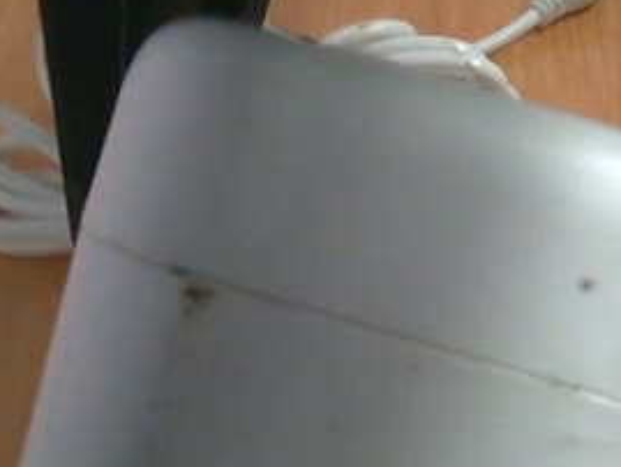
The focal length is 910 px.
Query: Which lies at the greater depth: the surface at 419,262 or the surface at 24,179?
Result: surface at 24,179
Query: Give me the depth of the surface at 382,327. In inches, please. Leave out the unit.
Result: 2.0
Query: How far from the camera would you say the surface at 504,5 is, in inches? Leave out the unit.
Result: 16.7
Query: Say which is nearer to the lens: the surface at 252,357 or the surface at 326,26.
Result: surface at 252,357
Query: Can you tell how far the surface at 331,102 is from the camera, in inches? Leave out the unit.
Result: 2.1
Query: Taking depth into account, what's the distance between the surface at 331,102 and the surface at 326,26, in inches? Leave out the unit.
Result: 15.1
